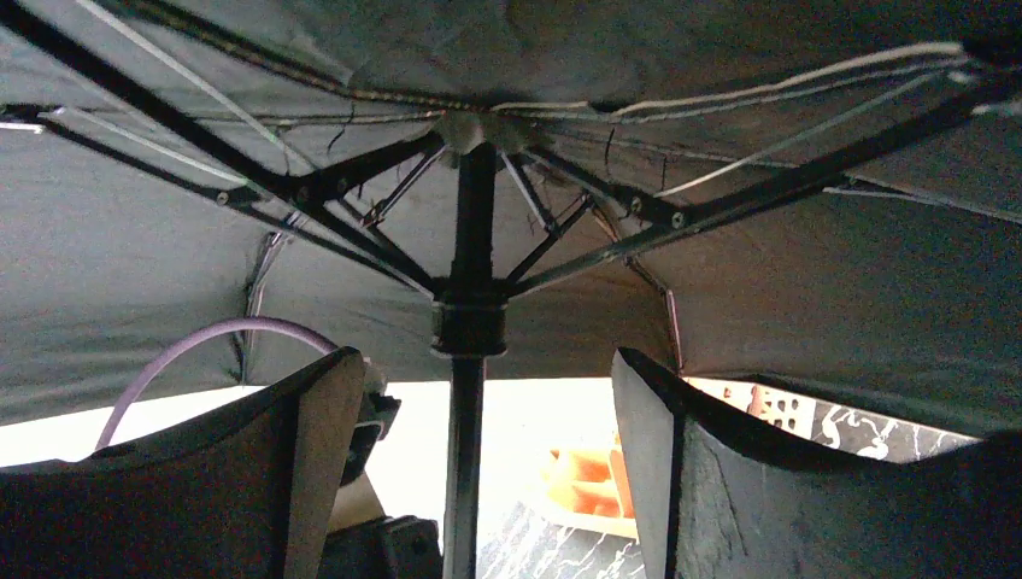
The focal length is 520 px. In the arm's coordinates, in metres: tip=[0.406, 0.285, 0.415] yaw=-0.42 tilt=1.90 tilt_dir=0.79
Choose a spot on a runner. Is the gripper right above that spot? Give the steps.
Runner: pixel (469, 316)
Where the gripper would land: (484, 356)
Error right in the image: about 0.003 m
Error up in the image: about 0.008 m
Image right, in the arm's axes = (cos(yaw), sin(yaw)) = (cos(-0.42), sin(-0.42)) = (0.913, -0.408)
Image up, in the arm's axes = (-sin(yaw), cos(yaw)) = (0.408, 0.913)
Move = error right * image right + error up * image up = 0.003 * (0.913, -0.408) + 0.008 * (0.408, 0.913) = (0.006, 0.006) m
Target = tip + move = (0.406, 0.285) + (0.006, 0.006) = (0.412, 0.291) m
Distance to move = sqrt(0.006^2 + 0.006^2) = 0.008 m
Lined up (within 0.02 m)? 0.008 < 0.02, so yes
